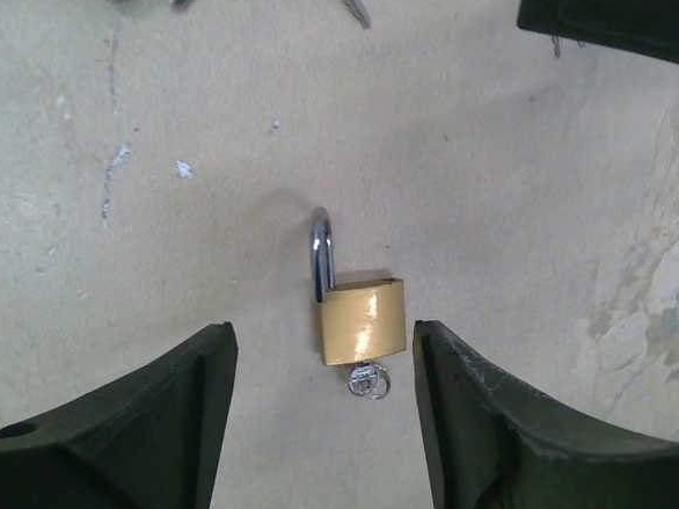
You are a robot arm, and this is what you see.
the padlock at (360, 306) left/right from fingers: right: 11 millimeters
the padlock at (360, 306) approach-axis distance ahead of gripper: 38 millimeters
